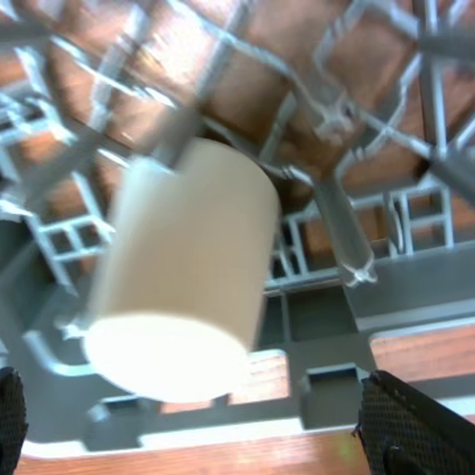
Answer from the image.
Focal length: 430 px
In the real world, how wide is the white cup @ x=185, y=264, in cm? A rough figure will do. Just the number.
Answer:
6
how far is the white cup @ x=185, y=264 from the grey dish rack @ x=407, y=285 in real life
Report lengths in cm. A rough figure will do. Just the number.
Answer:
12
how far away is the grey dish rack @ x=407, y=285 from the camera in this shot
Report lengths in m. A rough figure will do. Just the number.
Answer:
0.20
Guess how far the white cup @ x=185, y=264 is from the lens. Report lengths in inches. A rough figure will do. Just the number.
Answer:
6
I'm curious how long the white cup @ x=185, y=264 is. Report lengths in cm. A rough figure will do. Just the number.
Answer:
10
